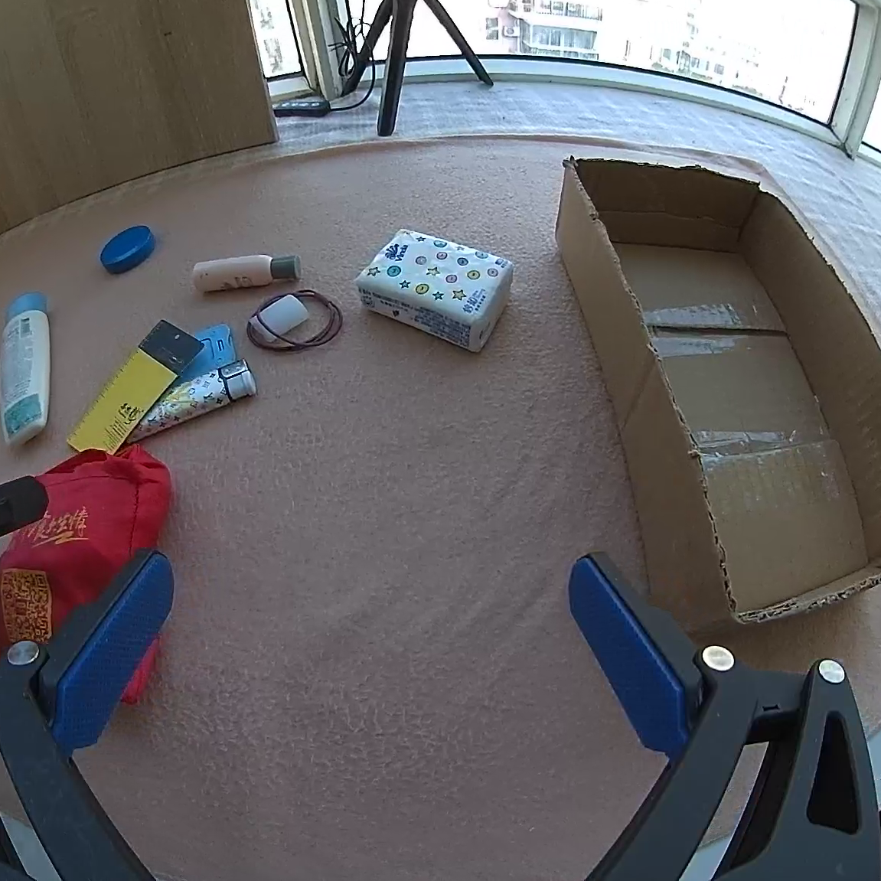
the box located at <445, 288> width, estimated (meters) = 0.077
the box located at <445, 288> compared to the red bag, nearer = red bag
